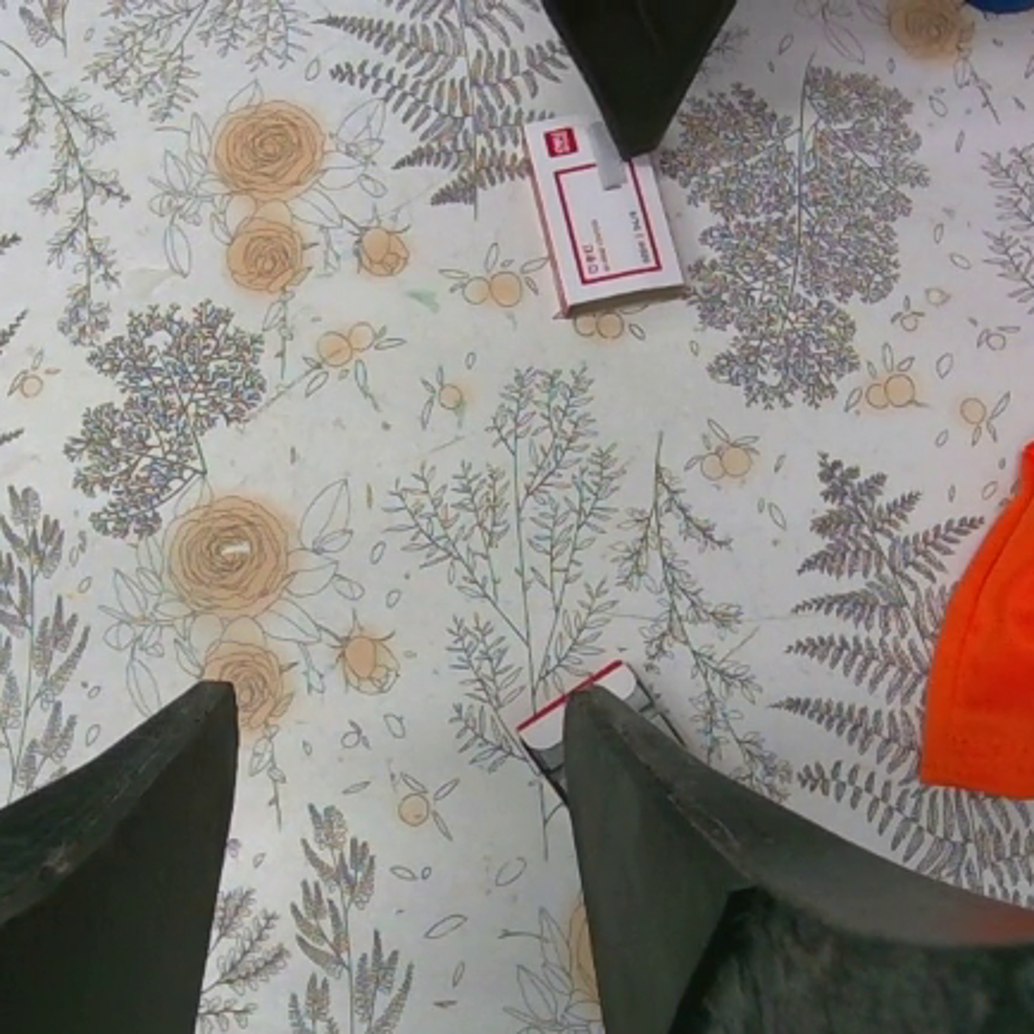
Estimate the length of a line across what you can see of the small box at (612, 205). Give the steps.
Real size: about 4.0 cm
Endpoints: (542, 221), (659, 195)
Size in pixels = sqrt((659 - 542)^2 + (221 - 195)^2) = 120 px
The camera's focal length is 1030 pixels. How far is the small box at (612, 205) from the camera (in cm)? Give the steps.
Depth = focal length * real size / size in pixels = 1030 * 4.0 / 120 = 34.3 cm
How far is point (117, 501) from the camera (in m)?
0.333
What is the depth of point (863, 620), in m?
0.317
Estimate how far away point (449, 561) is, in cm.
32.6
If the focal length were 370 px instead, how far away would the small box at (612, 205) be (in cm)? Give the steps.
Depth = focal length * real size / size in pixels = 370 * 4.0 / 120 = 12.3 cm
